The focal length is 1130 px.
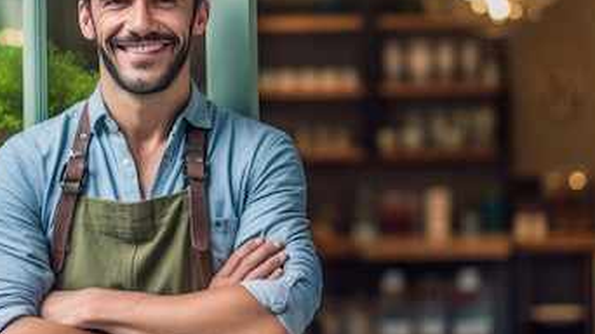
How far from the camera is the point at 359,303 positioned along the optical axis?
266 inches

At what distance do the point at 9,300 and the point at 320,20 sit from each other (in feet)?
20.6

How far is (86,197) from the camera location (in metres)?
1.90

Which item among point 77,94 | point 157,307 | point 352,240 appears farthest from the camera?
point 352,240

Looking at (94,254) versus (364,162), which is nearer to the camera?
(94,254)

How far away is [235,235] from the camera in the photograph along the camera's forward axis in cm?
191

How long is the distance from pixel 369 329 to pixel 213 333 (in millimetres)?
5005

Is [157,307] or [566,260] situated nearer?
[157,307]

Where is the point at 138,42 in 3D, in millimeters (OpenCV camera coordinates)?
(-258, -201, 1819)

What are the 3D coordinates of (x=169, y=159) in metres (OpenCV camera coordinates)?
(-0.22, -0.01, 1.92)

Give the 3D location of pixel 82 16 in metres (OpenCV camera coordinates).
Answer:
(-0.36, -0.25, 1.89)

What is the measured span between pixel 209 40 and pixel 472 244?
16.6 feet

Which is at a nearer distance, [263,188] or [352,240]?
[263,188]

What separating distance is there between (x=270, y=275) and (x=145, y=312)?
0.21 metres

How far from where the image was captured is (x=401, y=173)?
322 inches

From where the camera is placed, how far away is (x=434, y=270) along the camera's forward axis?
6.76 meters

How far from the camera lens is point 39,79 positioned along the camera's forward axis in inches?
85.9

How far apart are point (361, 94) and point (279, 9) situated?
2.76 feet

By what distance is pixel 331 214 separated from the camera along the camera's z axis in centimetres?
799

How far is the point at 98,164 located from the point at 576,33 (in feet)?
23.2

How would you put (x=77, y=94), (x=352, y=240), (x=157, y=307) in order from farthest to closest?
(x=352, y=240) > (x=77, y=94) > (x=157, y=307)

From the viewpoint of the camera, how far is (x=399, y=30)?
7937 mm

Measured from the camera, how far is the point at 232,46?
6.76 ft
